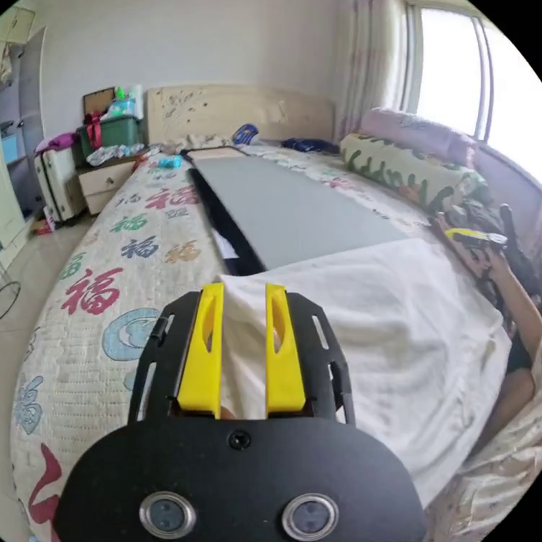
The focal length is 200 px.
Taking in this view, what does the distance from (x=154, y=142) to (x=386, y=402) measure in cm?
432.5

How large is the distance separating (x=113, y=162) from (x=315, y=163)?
2888 mm

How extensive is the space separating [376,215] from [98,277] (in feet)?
4.624

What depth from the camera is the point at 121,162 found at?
215.0cm

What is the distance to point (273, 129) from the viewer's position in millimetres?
3588

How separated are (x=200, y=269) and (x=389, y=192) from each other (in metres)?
2.147

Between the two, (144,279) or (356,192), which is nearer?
(144,279)

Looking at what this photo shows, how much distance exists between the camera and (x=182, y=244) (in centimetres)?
71.5

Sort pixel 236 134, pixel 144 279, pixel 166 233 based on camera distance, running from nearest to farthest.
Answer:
pixel 144 279 → pixel 166 233 → pixel 236 134

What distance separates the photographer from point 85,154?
6.768 ft

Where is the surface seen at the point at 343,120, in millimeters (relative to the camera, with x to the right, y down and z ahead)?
(1620, -3173, 3488)

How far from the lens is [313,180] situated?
160.0cm

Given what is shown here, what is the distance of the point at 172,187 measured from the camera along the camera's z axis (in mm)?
1276

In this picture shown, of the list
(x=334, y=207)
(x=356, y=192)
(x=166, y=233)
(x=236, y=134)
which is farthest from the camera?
(x=236, y=134)

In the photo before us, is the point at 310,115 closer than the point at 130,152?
No

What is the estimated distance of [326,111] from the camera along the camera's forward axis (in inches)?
146.62

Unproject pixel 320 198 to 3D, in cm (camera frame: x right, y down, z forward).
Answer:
(30.9, -44.3, 119.1)

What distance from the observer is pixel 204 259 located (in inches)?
25.82

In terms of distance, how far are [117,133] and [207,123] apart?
1622mm

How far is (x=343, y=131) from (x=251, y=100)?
1966 millimetres

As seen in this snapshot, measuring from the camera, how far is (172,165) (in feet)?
5.934

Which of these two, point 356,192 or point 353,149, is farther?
point 353,149

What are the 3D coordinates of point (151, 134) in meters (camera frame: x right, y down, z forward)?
(-2.077, -2.532, 2.759)
